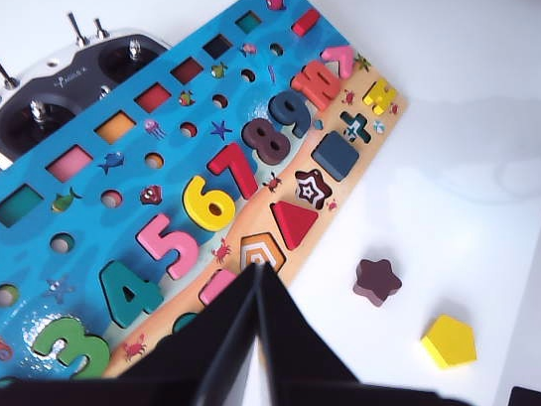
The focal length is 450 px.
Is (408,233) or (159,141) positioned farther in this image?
(408,233)

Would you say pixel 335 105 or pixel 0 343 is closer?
pixel 0 343

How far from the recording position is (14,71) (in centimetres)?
34.6

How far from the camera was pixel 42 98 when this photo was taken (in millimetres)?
315

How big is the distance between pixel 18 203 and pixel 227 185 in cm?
12.4

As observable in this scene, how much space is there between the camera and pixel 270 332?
0.08m

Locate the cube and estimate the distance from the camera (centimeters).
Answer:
(337, 155), 35.6 centimeters

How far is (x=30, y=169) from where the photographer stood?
0.26 meters

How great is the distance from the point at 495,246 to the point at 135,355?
0.28m

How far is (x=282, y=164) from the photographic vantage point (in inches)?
13.34

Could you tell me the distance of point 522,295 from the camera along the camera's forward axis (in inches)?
14.62

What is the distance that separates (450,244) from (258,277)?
11.28 inches

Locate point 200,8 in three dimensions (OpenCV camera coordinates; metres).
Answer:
(-0.065, -0.181, 0.422)

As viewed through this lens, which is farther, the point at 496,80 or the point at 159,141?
the point at 496,80

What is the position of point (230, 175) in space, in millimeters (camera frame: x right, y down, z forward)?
(-28, -19, 315)

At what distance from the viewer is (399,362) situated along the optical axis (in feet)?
0.98

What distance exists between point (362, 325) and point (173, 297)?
0.424ft

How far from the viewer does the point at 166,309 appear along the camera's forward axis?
26.8cm
